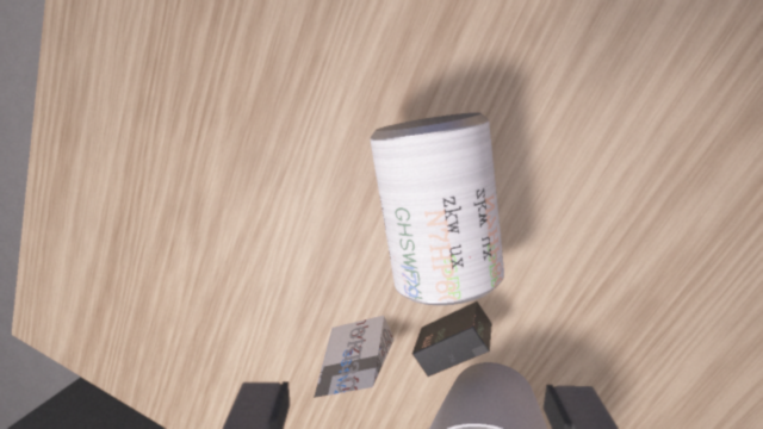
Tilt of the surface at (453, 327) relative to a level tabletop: 90°
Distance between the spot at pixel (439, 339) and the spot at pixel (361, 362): 0.064 m
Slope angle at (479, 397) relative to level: 81°
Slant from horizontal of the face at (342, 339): 69°
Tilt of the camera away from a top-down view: 23°
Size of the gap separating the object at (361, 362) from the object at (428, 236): 0.059 m
